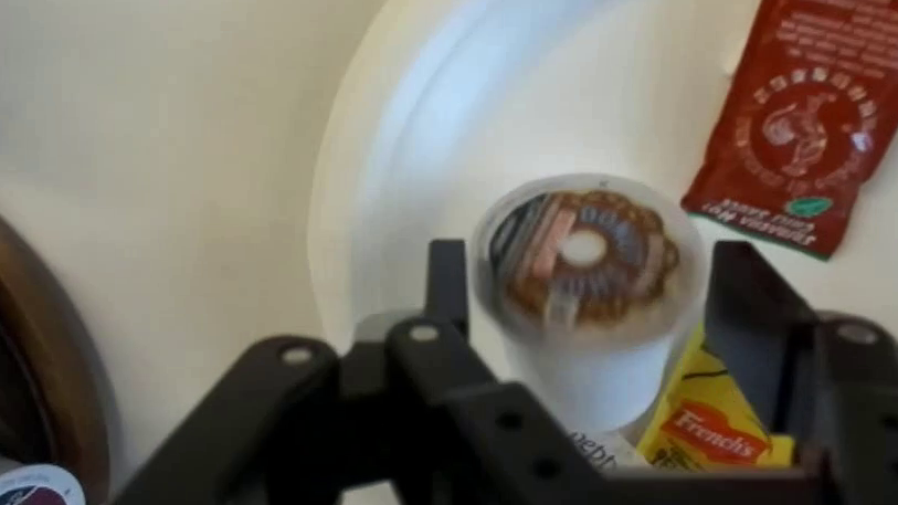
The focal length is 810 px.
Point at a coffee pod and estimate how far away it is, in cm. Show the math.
Location: (592, 255)
Edges: (546, 179), (653, 397)
Apparent span = √((653 - 546)² + (397 - 179)²) = 243 px
True span ≈ 5.2 cm
Depth = focal length · true span / apparent span = 810 · 5.2 / 243 = 17.3 cm
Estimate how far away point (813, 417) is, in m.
0.110
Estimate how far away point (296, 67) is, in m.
0.221
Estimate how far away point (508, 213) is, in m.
0.174
